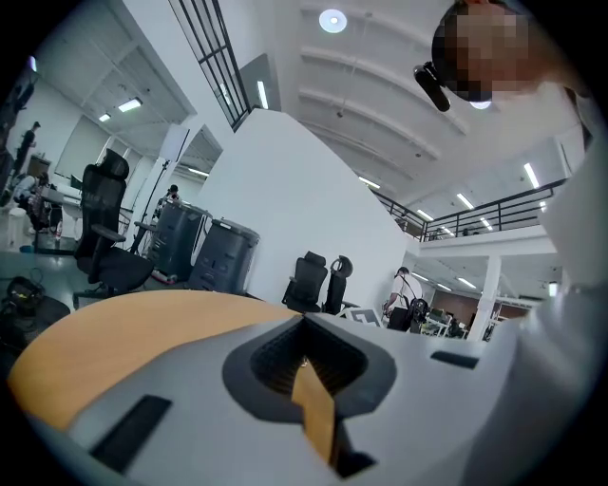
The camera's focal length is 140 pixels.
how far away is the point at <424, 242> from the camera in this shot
4.10 metres
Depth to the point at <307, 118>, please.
4.98 metres
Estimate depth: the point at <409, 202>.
6.23 metres
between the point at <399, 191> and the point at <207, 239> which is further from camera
the point at <399, 191>
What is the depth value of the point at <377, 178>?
6.81 metres
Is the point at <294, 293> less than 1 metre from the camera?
no
